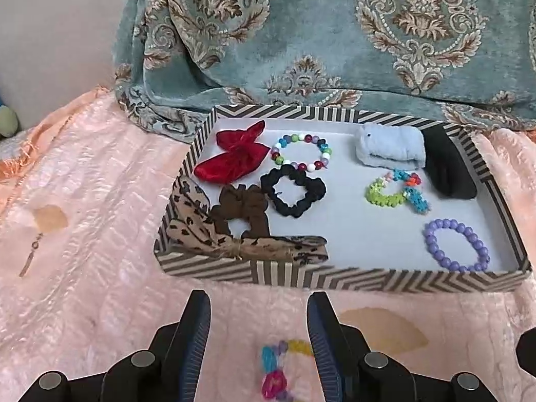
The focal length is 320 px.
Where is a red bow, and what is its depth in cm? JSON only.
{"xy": [233, 157], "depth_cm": 32.5}
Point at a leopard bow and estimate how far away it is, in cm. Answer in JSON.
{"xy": [210, 234], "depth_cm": 25.4}
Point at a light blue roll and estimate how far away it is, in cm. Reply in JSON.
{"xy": [389, 147], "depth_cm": 31.6}
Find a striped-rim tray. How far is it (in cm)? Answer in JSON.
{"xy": [369, 279], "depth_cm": 22.6}
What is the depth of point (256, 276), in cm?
24.2
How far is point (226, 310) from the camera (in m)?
0.240
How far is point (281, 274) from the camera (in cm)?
23.6
